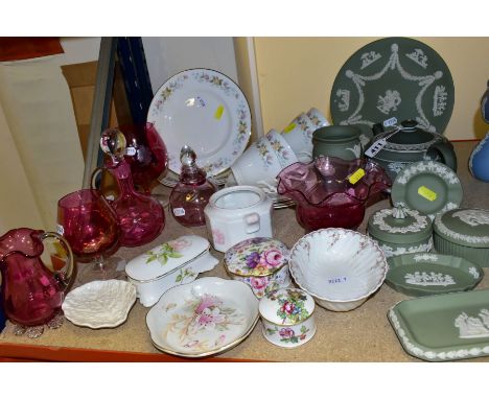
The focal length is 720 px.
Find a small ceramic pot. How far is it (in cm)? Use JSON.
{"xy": [168, 266], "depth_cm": 109.2}
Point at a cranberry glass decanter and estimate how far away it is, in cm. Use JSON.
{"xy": [129, 200], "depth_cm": 124.7}
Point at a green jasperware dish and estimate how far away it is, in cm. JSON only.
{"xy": [394, 86], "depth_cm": 136.3}
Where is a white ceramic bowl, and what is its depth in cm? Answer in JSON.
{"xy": [338, 267], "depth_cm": 108.2}
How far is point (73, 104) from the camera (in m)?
1.59
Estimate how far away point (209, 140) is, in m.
1.46
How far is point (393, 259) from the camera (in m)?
1.10
